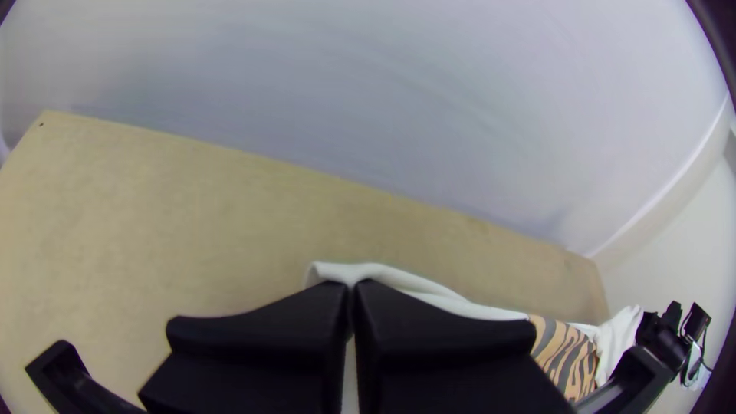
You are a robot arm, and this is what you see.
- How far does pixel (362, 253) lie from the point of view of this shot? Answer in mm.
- 218 mm
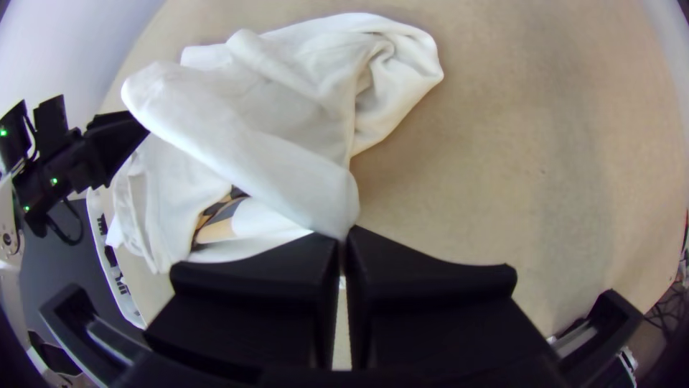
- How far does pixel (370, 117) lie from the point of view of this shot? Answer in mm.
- 166 mm
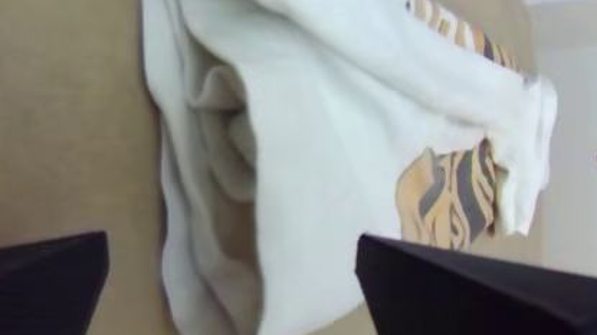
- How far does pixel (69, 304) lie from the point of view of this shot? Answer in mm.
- 84 mm
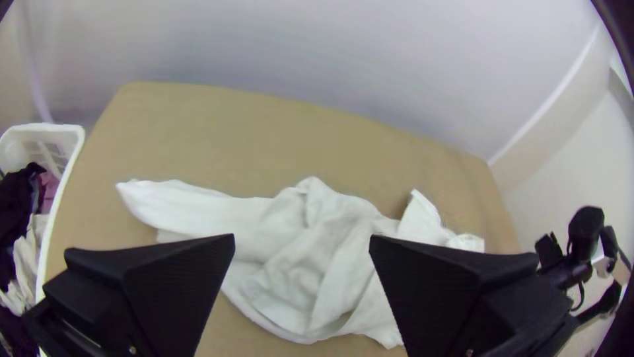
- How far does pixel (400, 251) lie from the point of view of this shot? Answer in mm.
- 80 mm
